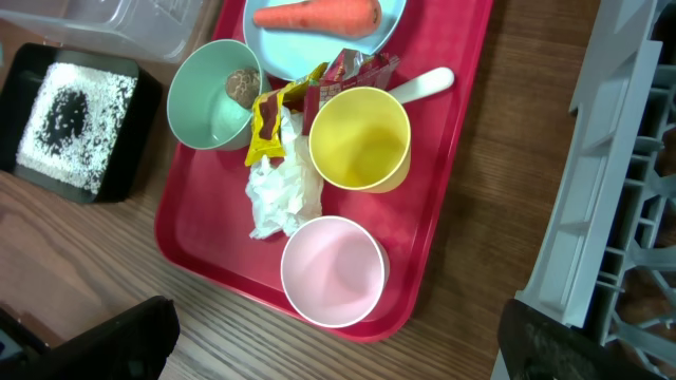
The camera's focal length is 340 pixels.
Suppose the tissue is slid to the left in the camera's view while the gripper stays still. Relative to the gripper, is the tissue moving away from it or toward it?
away from it

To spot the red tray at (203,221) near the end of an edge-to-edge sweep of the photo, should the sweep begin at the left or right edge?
right

